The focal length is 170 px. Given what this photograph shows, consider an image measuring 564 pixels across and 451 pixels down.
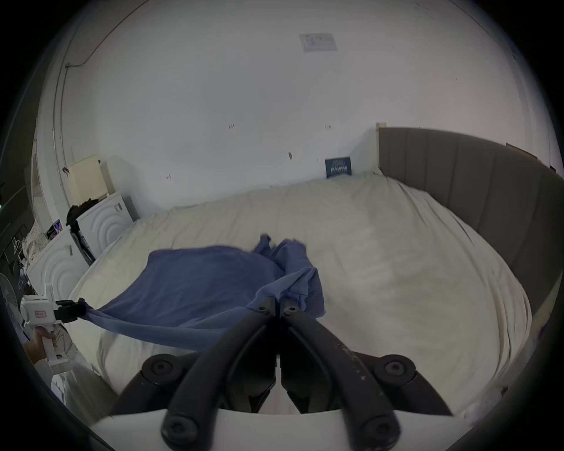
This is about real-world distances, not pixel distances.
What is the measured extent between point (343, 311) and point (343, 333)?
0.048 metres

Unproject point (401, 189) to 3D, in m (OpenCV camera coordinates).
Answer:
(0.535, -0.163, 0.611)

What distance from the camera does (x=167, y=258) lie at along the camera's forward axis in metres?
0.526

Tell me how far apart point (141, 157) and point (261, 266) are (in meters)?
1.495

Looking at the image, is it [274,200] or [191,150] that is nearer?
[274,200]

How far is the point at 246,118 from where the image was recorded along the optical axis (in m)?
0.926

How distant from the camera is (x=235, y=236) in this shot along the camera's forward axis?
0.586 m

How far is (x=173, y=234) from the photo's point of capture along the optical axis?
710mm

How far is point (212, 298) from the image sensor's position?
1.154 ft

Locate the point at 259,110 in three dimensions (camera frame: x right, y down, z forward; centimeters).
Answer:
(-14.3, -73.8, 89.7)

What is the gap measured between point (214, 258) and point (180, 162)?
101.5cm

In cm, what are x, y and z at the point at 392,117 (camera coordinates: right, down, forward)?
(77.7, -76.8, 83.9)

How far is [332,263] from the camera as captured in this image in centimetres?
39.0

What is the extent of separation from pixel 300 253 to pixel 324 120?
93.8 centimetres

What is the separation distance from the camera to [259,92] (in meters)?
0.836

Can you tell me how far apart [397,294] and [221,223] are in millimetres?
689

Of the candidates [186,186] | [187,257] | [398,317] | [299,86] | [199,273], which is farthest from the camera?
[186,186]

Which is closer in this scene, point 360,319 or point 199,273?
point 360,319

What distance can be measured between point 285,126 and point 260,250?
86.5 centimetres

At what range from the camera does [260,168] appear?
3.596 ft

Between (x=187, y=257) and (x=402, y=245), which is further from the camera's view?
(x=187, y=257)

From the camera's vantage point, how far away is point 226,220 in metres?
0.724

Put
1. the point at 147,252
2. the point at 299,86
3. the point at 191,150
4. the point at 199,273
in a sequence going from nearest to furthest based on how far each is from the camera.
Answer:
the point at 199,273 < the point at 147,252 < the point at 299,86 < the point at 191,150
